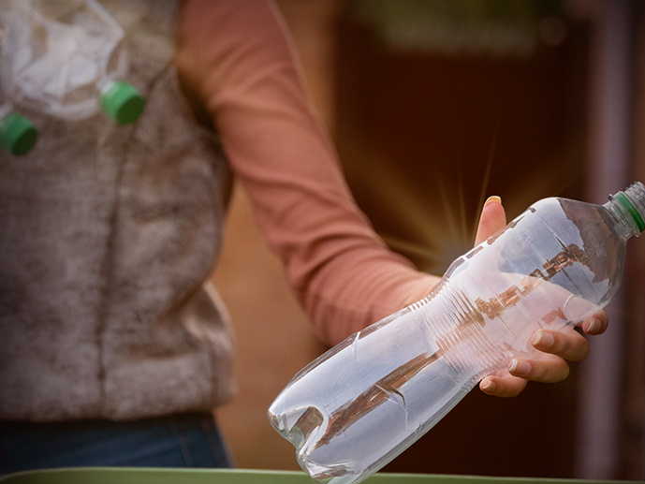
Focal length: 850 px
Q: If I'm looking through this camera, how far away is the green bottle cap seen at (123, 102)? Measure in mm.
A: About 641 mm.
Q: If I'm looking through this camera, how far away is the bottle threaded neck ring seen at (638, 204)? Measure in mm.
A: About 499 mm.
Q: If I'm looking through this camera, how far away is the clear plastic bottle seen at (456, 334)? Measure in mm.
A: About 545 mm.
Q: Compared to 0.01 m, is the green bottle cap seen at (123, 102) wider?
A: Yes
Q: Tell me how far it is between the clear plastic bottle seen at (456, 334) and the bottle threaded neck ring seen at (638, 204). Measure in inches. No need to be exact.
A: Roughly 5 in in a straight line.
